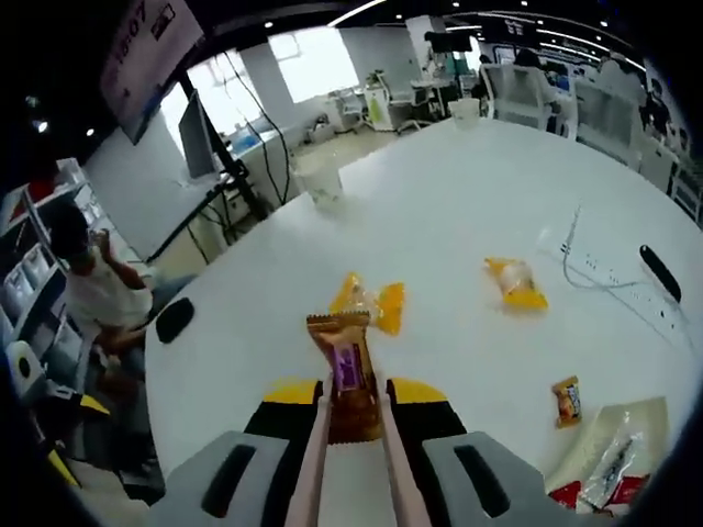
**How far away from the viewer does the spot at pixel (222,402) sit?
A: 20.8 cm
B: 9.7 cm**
A

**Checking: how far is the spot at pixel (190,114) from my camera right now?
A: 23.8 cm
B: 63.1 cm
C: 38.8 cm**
C

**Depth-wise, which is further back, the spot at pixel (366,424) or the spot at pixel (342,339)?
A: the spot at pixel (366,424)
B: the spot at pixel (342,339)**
B

